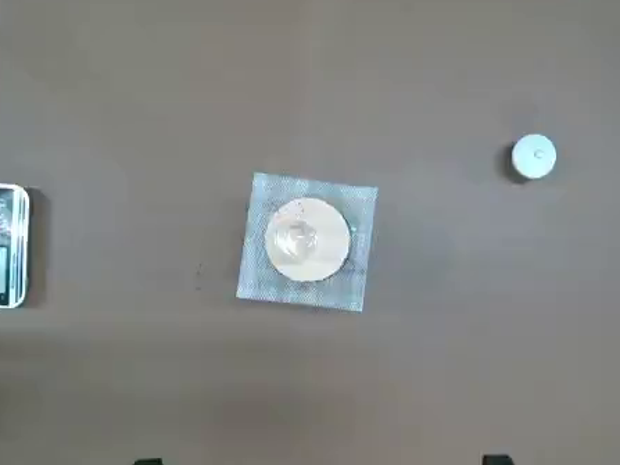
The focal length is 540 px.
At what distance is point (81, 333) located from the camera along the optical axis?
68.3cm

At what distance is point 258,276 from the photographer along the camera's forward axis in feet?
1.780

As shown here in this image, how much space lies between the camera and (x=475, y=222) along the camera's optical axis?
2.141ft

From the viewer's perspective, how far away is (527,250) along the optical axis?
64.5cm

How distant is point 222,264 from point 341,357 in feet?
0.613

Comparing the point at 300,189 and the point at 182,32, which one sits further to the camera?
the point at 182,32

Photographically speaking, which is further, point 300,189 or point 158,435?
point 158,435

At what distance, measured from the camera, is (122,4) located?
0.706m

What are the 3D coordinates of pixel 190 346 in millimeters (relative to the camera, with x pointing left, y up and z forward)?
(147, -142, 672)

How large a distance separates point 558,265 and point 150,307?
0.508 m

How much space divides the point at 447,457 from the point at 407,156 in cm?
37.8

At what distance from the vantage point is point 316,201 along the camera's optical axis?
54.1 centimetres

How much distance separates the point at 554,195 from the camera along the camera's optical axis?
0.646m

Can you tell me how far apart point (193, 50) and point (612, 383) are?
66.6 cm

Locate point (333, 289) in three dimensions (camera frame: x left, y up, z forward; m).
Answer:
(-0.024, -0.057, 0.537)

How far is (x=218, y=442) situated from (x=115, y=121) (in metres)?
0.417

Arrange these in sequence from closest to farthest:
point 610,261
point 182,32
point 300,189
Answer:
point 300,189
point 610,261
point 182,32

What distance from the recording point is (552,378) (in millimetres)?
632

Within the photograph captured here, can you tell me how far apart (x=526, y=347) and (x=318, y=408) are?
0.269 metres

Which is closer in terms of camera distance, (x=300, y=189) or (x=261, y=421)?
(x=300, y=189)

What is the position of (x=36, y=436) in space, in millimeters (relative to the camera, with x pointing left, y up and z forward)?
(339, -254, 679)

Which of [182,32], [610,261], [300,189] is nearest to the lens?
[300,189]

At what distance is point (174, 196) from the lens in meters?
0.685
